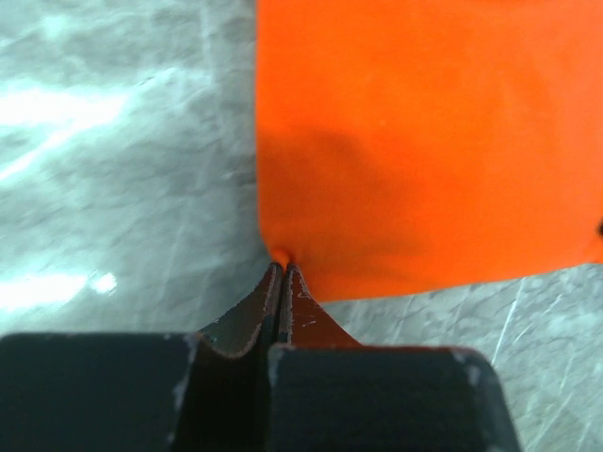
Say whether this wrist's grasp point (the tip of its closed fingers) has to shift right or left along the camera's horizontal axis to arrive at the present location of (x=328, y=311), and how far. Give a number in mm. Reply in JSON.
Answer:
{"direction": "right", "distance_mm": 19}

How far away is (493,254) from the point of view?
7.51 inches

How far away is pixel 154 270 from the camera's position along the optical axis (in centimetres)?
13.7

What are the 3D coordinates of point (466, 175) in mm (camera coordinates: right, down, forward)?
(79, -25, 173)

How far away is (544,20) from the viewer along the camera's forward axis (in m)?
0.173

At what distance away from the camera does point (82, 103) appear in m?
0.119

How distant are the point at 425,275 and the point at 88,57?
162 millimetres

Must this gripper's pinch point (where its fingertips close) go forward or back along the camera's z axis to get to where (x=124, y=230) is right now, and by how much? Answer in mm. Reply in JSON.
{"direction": "back", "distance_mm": 19}

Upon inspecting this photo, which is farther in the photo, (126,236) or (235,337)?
(126,236)

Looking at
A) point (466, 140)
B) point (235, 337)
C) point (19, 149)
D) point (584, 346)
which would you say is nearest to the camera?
point (235, 337)

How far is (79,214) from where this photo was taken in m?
0.124

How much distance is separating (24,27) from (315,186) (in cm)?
10.7

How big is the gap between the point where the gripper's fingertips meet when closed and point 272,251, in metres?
0.010

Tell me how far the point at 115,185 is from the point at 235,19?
7.3cm

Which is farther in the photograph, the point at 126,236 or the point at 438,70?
the point at 438,70

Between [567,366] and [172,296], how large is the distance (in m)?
0.263

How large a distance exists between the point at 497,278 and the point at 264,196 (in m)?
0.140

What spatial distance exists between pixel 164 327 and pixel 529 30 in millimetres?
208

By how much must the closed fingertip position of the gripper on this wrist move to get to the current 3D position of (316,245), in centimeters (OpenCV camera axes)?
(1.3, -1.1, 0.5)

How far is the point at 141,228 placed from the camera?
0.434 ft

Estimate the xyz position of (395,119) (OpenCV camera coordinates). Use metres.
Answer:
(0.040, -0.046, 0.155)

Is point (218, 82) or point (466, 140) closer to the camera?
point (218, 82)

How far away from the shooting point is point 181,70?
0.128 meters

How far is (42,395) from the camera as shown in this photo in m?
0.030

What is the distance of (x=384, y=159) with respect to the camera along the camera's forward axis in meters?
0.157

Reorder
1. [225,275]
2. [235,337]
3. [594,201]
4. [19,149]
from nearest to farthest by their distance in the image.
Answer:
[235,337] < [19,149] < [225,275] < [594,201]

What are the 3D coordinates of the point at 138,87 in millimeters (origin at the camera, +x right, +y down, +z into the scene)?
(-55, -48, 124)
